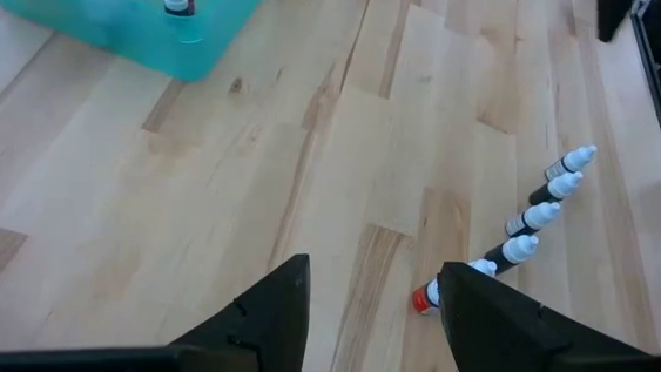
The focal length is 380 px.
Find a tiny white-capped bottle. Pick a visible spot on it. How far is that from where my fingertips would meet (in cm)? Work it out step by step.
Where the fingertips would meet: pixel (378, 273), depth ≈ 11.0 cm
Tiny white-capped bottle: pixel (560, 187), depth ≈ 30.4 cm
Forward = object depth - fingertip depth = 30.4 - 11.0 = 19.4 cm
Right of the fingertips ≈ 16.5 cm
Down from the fingertips ≈ -3.5 cm
Total distance = sqrt(forward^2 + right^2 + down^2) = sqrt(19.4^2 + 16.5^2 + (-3.5)^2) = 25.7 cm
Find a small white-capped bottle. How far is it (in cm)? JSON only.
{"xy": [425, 297], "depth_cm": 24.9}
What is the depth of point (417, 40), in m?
0.40
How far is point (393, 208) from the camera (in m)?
0.29
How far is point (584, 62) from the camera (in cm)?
45.4
